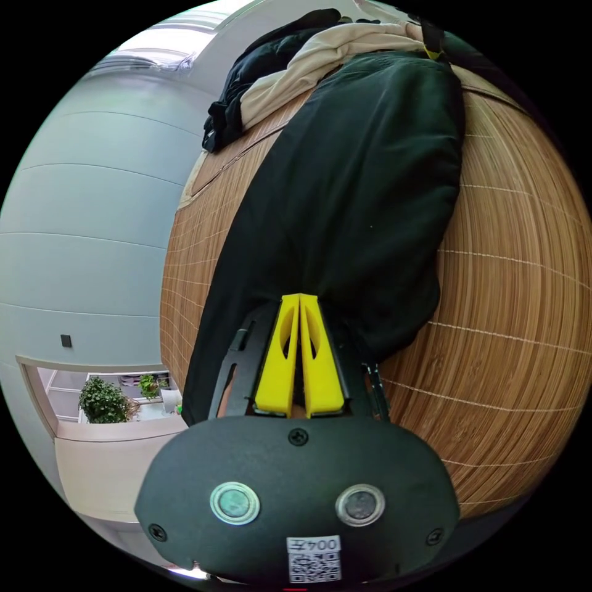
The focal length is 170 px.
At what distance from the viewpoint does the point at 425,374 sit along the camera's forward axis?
0.401 feet

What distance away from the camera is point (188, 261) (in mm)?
561

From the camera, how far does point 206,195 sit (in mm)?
517

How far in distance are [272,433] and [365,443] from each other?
0.100ft

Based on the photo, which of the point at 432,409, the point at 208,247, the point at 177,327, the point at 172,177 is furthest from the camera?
the point at 172,177

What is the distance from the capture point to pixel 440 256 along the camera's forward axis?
0.390 feet

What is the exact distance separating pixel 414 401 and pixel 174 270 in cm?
93.4

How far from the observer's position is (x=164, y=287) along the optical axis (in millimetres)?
763

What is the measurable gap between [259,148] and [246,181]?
9.8 centimetres

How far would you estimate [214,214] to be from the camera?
43.2 centimetres

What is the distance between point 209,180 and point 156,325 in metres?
1.404

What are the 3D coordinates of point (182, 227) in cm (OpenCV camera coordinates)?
(-56.0, -35.7, 67.8)

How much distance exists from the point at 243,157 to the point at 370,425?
0.554m

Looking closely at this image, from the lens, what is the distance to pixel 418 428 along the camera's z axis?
0.116 meters

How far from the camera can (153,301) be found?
1.245m

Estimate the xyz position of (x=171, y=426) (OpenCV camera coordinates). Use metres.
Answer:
(-1.633, 1.589, 1.498)

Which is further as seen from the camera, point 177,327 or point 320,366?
point 177,327

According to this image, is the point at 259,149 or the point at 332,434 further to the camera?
the point at 259,149

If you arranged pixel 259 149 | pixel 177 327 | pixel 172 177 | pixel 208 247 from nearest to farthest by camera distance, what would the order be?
pixel 259 149 → pixel 208 247 → pixel 177 327 → pixel 172 177

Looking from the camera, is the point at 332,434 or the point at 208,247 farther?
the point at 208,247

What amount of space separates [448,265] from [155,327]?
1.888 m

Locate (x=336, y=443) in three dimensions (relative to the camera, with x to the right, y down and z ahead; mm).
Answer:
(12, 45, 43)

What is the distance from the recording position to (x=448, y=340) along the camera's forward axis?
112 millimetres
